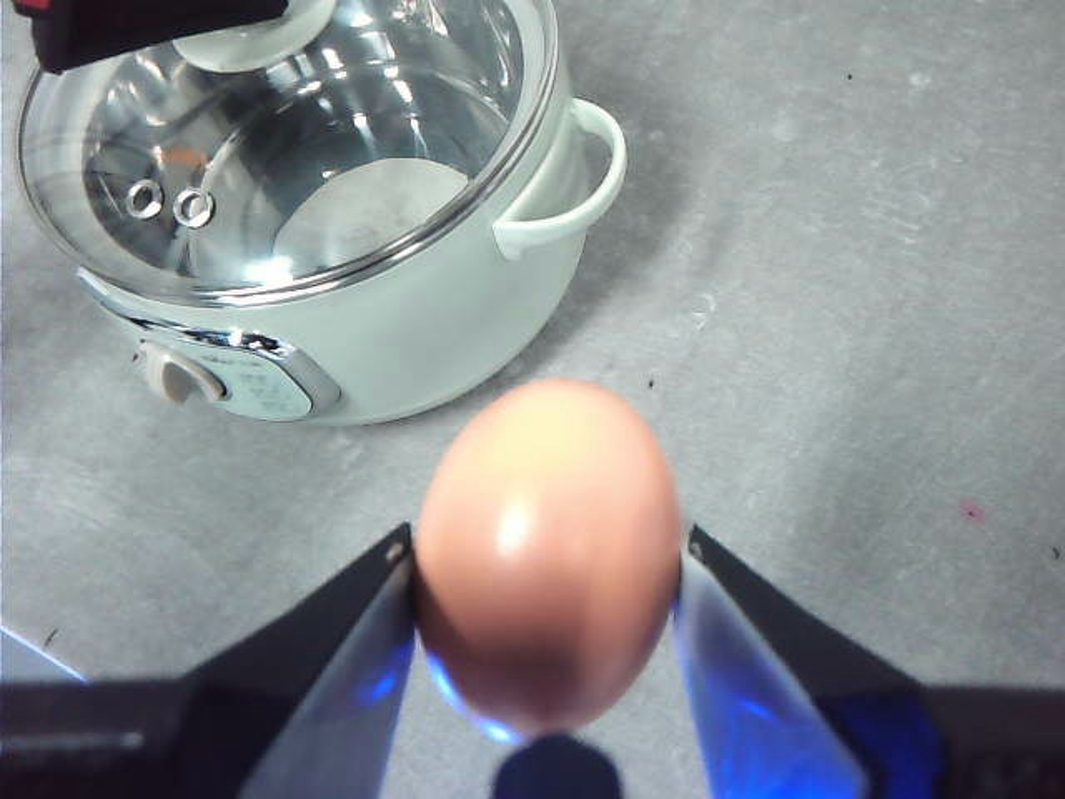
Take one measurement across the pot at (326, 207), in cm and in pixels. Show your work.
Real size ≈ 23.1 cm
Edges: (85, 284), (619, 129)
Size in the image = sqrt((619 - 85)^2 + (284 - 129)^2) = 556 px
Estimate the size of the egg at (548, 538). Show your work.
Real size ≈ 5.3 cm
Edges: (548, 380), (548, 731)
Size in the image = 731 - 380 = 351 px
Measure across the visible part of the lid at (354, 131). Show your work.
Real size ≈ 22.3 cm
Edges: (45, 221), (555, 73)
Size in the image = sqrt((555 - 45)^2 + (221 - 73)^2) = 531 px
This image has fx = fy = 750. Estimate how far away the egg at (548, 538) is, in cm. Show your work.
Depth = focal length * real size / size in the image = 750 * 5.3 / 351 = 11.3 cm
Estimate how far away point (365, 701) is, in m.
0.098
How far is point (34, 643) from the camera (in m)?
0.377
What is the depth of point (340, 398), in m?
0.346
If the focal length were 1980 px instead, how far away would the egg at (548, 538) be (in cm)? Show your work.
Depth = focal length * real size / size in the image = 1980 * 5.3 / 351 = 29.9 cm
